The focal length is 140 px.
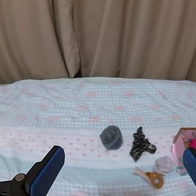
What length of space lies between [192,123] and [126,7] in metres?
0.750

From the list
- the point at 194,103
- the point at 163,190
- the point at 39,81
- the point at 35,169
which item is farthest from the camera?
the point at 39,81

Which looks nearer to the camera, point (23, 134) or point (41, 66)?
point (23, 134)

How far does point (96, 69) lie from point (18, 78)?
57.4cm

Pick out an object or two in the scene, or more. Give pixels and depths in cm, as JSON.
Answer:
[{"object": "bed", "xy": [83, 109], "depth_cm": 75.3}]

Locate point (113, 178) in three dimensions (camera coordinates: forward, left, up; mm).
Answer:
(464, -48, -300)

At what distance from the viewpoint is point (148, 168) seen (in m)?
0.481

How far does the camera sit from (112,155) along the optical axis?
0.544 meters

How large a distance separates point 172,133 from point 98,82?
52.1 centimetres

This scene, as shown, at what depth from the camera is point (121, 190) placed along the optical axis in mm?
425

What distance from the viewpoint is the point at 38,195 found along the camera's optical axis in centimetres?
6.5

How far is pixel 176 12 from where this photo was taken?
0.598 m

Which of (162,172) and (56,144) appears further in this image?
(56,144)

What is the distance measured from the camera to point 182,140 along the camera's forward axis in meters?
0.454

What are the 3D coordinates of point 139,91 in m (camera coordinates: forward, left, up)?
(0.801, -0.244, 0.042)

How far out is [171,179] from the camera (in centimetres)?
42.9

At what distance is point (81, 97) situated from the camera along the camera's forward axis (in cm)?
81.0

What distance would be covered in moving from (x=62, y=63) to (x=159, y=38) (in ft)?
2.002
